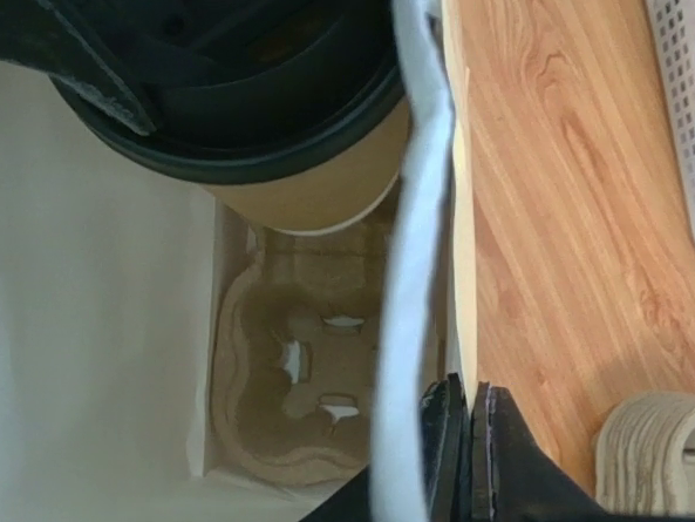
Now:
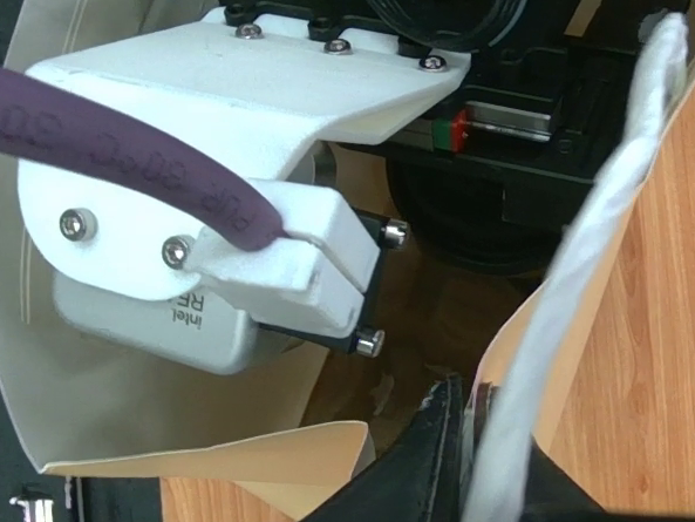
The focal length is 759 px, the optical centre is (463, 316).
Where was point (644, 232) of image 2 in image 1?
[460, 162]
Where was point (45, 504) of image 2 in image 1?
out of view
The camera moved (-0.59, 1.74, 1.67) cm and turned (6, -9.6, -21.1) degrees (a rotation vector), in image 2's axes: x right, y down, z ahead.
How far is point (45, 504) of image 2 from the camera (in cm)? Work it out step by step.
Same point in image 1: out of view, so can't triangulate
Estimated depth ≈ 35.1 cm
